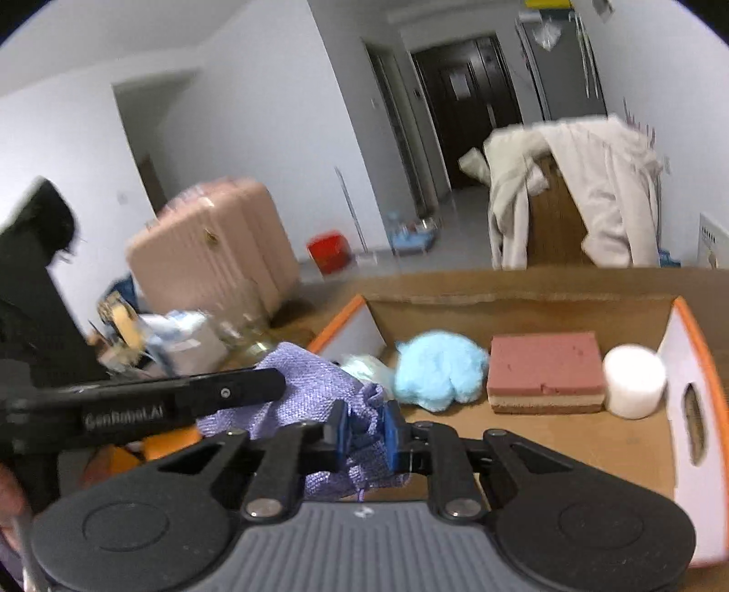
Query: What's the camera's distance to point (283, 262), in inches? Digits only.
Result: 22.5
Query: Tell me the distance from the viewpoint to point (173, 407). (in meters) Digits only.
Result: 0.119
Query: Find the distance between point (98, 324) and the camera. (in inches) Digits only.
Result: 73.6
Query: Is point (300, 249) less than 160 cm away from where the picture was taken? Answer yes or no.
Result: No.
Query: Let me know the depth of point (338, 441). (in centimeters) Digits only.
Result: 10.1
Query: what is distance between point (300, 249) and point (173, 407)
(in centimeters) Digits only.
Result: 322.8
